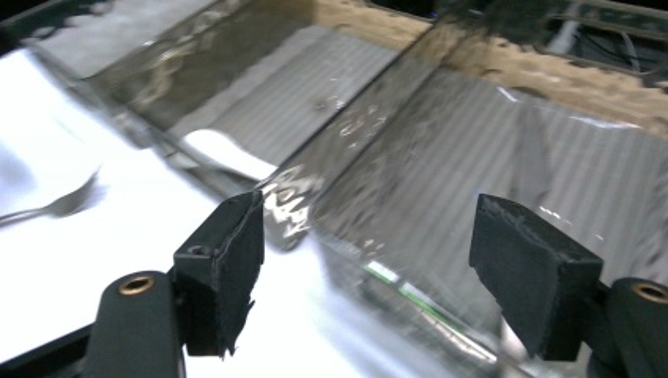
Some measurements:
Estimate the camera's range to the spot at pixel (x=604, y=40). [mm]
The depth is 261 millimeters.
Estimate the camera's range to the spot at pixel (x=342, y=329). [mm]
The depth is 200 millimeters.
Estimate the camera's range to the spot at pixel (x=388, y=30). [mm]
The depth is 357 millimeters.
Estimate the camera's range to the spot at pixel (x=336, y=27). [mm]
The depth is 390 millimeters.
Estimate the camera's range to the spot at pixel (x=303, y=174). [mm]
The depth is 197 millimeters.
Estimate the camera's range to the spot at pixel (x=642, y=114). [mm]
The depth is 267 millimeters.
